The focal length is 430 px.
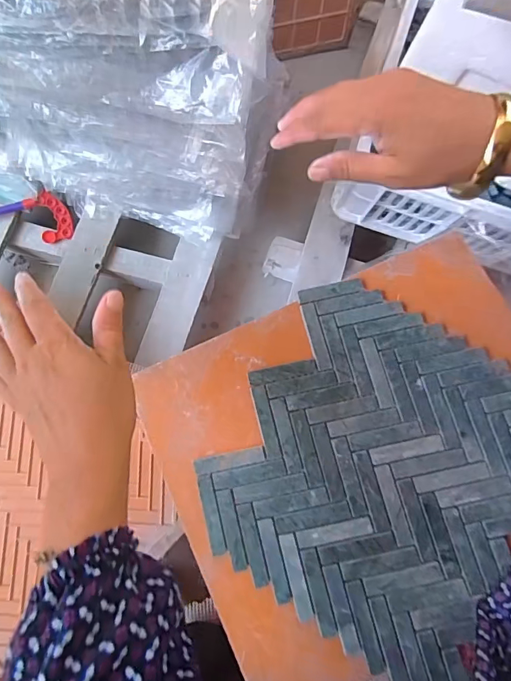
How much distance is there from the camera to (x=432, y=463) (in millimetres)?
413

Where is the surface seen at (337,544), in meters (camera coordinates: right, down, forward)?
(0.060, 0.162, 0.393)

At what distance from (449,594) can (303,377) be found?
0.20 metres

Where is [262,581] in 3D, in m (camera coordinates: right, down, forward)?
(-0.001, 0.191, 0.382)

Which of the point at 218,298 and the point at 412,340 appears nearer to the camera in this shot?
the point at 412,340

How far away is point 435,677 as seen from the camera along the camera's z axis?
0.38 meters

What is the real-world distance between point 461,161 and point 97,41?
293 mm

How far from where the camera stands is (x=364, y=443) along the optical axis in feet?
1.34

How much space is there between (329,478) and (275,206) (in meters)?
0.47

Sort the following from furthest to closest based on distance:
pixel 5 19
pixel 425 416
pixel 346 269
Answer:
pixel 346 269 → pixel 425 416 → pixel 5 19

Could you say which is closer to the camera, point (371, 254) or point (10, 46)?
point (10, 46)

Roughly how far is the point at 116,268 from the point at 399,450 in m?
0.47

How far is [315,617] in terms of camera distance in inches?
14.92

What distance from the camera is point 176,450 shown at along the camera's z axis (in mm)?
394

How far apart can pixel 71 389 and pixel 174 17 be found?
0.942ft

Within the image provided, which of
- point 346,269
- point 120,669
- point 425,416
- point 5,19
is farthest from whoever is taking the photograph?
point 346,269

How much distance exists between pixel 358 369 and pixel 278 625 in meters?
0.21

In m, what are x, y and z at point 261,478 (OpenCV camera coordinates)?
(-0.001, 0.114, 0.393)

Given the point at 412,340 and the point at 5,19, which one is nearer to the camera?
the point at 5,19

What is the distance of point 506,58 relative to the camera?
1.266 ft

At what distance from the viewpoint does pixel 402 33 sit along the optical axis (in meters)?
0.60

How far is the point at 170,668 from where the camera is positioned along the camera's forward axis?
0.739ft

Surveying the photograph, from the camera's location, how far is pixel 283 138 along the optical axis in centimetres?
28.7
